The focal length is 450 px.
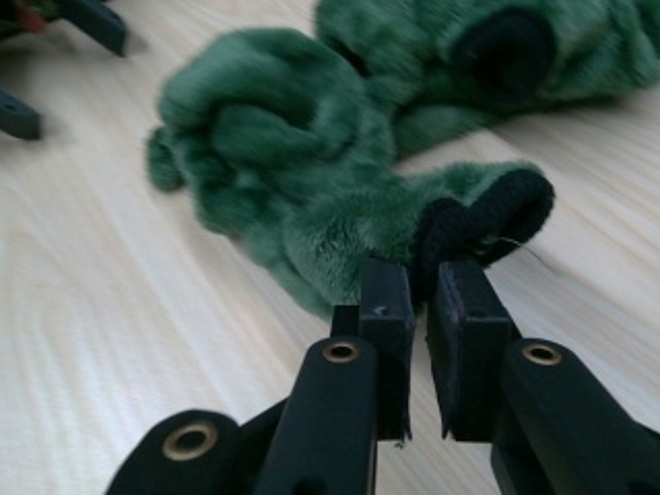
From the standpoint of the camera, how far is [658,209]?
0.161 m

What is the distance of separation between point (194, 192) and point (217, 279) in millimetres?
34

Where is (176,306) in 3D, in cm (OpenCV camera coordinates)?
(-5.8, 2.2, 17.5)

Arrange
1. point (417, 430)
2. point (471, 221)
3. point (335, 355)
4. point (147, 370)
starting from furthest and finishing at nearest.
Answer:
point (147, 370) > point (417, 430) > point (471, 221) > point (335, 355)

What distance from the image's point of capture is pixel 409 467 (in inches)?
5.03

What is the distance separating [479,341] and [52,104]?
0.292 metres

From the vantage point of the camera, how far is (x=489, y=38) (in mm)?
147

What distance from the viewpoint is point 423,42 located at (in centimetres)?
17.2

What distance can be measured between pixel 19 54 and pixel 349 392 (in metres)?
0.365

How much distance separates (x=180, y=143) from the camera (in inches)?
6.73

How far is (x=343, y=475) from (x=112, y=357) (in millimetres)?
143

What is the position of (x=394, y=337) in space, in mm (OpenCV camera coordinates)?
(11, 15, 74)

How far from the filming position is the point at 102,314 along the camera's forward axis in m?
0.179

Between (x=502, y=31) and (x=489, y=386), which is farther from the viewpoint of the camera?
(x=502, y=31)

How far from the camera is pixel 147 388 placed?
0.158m

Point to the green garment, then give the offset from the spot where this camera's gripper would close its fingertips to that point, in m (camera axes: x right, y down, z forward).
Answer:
[347, 155], offset (-0.012, -0.041, 0.060)

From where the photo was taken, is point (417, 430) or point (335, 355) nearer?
point (335, 355)

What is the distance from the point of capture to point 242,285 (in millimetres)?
175
